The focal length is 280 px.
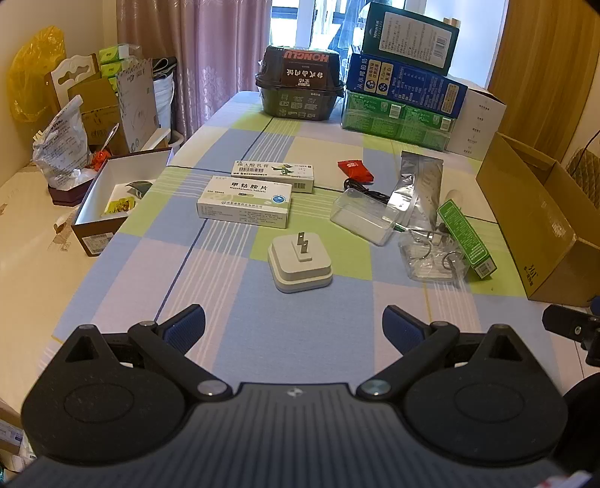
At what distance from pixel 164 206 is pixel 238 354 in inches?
9.74

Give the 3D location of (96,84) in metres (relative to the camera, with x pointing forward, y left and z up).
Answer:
(0.768, 0.778, 0.610)

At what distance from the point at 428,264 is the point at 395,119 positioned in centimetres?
39.3

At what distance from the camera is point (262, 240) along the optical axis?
0.351 m

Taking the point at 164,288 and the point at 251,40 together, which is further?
the point at 251,40

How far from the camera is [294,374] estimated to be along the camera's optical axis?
0.233 meters

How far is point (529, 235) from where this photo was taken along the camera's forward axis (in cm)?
32.8

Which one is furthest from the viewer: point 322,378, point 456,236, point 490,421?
point 456,236

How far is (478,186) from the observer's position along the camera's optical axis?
1.705ft

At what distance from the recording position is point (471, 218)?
43.4 centimetres

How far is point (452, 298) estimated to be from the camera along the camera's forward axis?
30.8 cm

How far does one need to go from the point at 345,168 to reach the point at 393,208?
132 mm

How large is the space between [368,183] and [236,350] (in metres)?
0.353

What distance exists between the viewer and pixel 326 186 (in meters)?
0.448

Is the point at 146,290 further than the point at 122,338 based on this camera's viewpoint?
Yes

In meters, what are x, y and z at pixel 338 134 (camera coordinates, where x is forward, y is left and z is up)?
(0.596, -0.098, 0.237)

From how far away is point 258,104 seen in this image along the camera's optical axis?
68.3 cm
